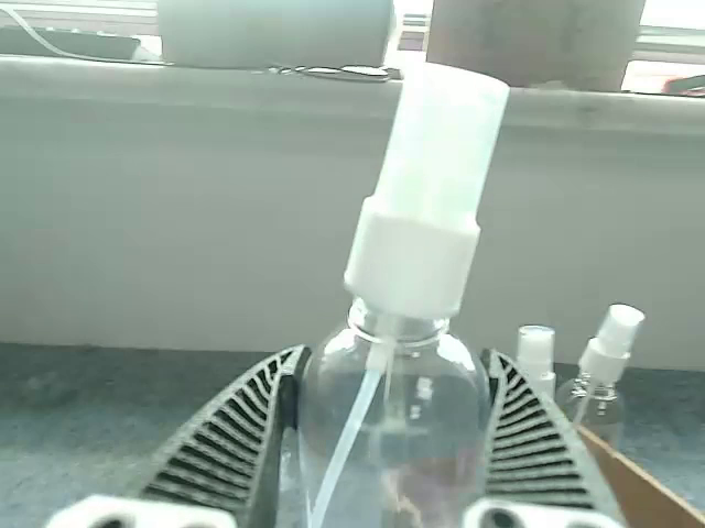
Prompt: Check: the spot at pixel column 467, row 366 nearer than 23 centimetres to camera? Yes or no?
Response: Yes

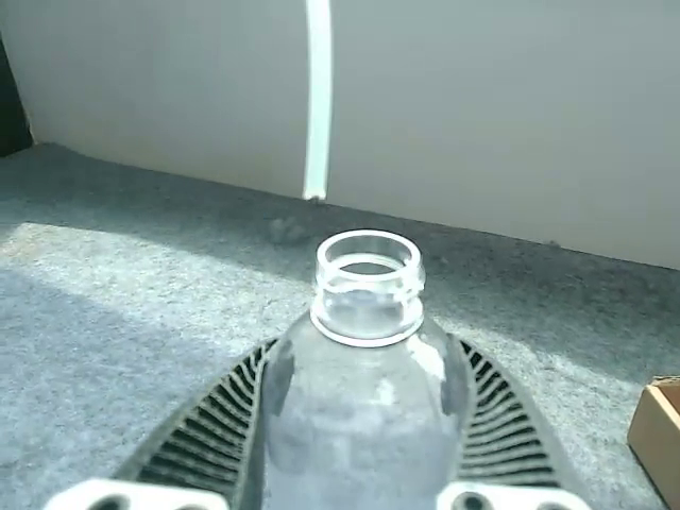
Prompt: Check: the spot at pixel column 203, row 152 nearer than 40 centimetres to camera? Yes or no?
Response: No

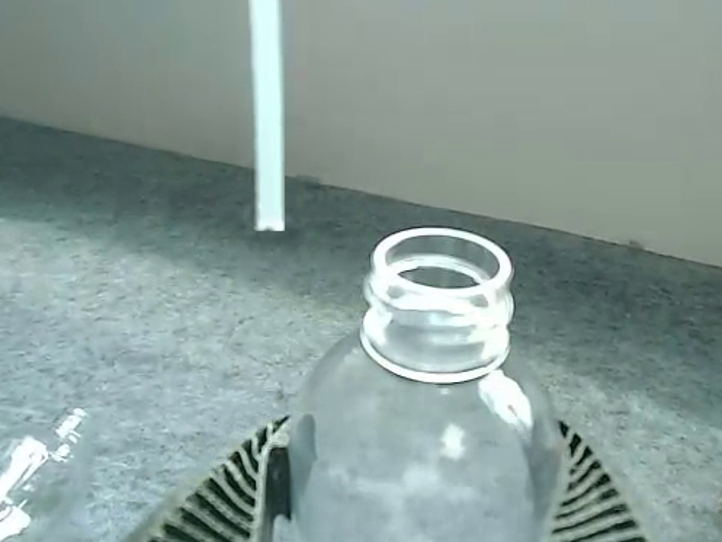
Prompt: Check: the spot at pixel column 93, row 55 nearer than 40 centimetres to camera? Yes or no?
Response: No

